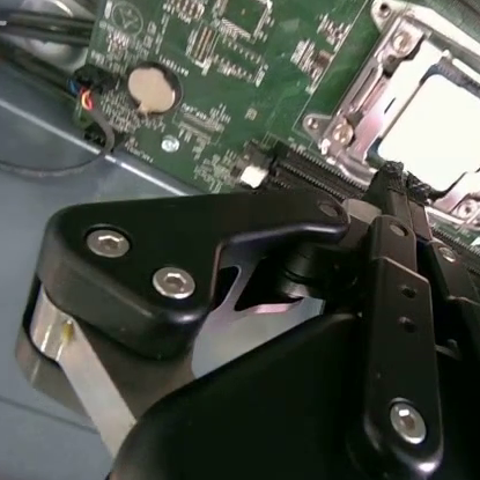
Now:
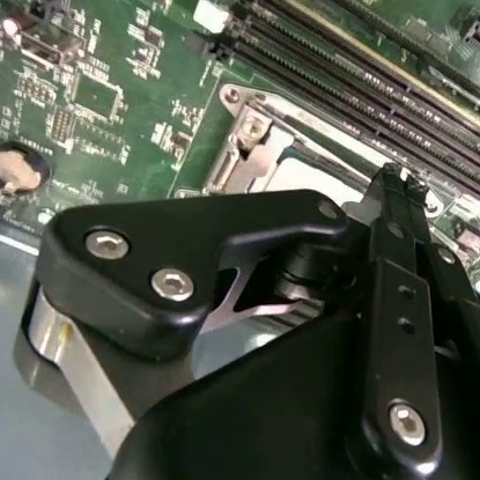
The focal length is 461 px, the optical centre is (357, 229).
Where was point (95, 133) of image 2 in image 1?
[235, 51]
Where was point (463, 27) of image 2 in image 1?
out of view
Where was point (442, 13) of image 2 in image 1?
out of view
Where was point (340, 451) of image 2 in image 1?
on the gripper
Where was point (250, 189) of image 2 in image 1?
[387, 110]
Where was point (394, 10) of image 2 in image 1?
out of view
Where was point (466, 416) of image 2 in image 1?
on the gripper
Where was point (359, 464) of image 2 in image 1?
on the gripper
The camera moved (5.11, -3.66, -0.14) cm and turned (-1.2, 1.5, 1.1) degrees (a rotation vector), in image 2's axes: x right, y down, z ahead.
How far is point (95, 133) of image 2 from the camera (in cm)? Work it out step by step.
Match in image 1: (235, 51)
Lens distortion: small
With the camera's turn undone = (235, 51) rotated by (1.2, -1.5, -1.1) degrees = (217, 41)
Shift in x = 217 - 95 = 122 px
Pixels from centre = 217 - 357 = -140 px
Depth = (focal length * move right - pixels from centre * move ahead) / shift = (461 * 5.11 - (-140) * (-0.14)) / 122 = (2355.71 - 19.6) / 122 = 2336.11 / 122 = 19.1 cm
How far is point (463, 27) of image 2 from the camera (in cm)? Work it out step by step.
Match in image 1: out of view, so can't triangulate
Estimated depth ~ 15.3 cm
